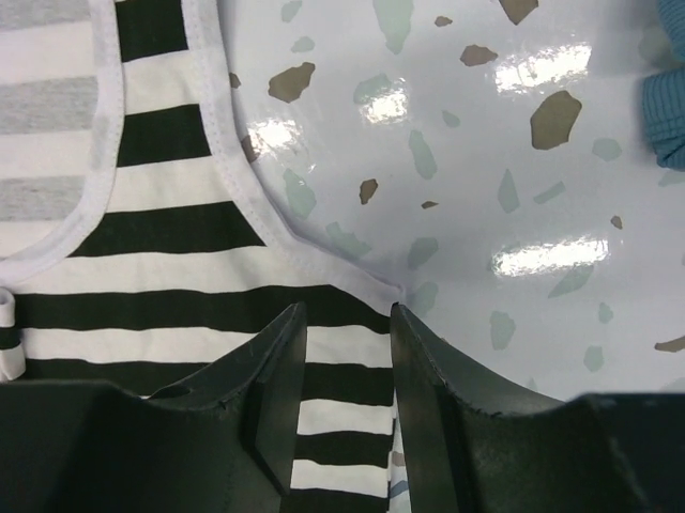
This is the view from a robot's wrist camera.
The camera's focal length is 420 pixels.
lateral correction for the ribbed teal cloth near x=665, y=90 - right
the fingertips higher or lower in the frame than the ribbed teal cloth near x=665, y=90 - lower
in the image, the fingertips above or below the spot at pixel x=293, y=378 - above
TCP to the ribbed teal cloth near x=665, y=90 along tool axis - 3.4 centimetres
